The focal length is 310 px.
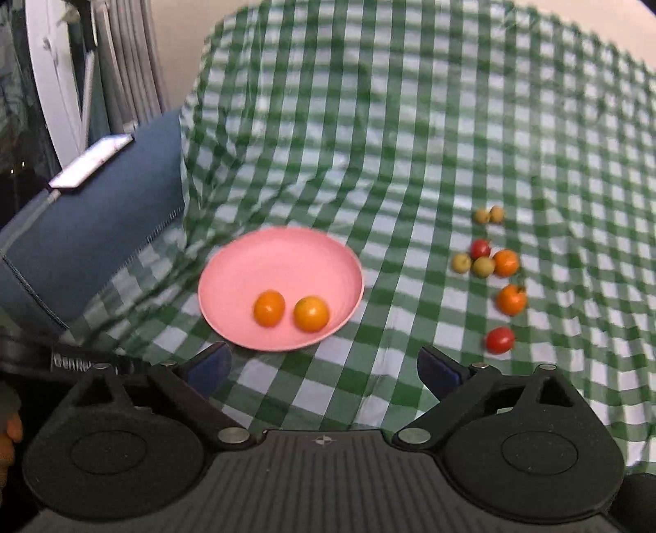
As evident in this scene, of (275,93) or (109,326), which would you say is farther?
(275,93)

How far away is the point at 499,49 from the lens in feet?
1.385

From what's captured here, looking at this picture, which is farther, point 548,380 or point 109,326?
point 109,326

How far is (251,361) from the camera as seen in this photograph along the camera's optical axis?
1.001 feet

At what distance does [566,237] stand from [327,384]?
1.495ft

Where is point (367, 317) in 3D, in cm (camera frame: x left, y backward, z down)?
(-4.8, -34.3, 4.8)

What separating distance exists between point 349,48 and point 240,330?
1.871ft

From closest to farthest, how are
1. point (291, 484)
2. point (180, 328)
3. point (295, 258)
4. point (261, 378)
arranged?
point (291, 484), point (261, 378), point (180, 328), point (295, 258)

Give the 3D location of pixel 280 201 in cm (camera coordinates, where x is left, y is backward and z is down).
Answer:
(7.4, -50.6, -12.5)

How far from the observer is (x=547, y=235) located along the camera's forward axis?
1.388 ft

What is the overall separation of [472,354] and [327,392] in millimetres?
162

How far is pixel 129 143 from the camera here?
38.0cm

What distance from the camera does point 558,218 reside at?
0.418 m

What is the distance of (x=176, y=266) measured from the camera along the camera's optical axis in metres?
0.387

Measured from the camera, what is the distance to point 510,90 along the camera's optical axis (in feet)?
1.499

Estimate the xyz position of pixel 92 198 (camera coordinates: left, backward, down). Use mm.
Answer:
(305, -308, -100)

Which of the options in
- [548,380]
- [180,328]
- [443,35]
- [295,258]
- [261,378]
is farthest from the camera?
[443,35]

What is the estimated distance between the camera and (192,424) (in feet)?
0.198

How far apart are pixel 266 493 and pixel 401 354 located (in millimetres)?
281

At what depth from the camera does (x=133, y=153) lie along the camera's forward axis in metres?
0.378

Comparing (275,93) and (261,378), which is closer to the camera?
(261,378)

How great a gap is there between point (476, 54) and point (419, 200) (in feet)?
1.165

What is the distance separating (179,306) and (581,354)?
50.5 cm
